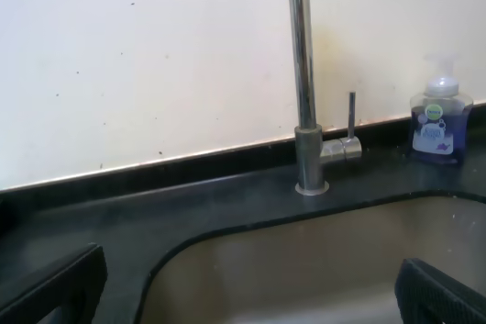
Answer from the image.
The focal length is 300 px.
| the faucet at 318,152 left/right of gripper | right |
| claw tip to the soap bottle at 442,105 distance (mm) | 403 |
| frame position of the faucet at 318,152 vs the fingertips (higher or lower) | higher |
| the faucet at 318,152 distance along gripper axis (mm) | 260 |
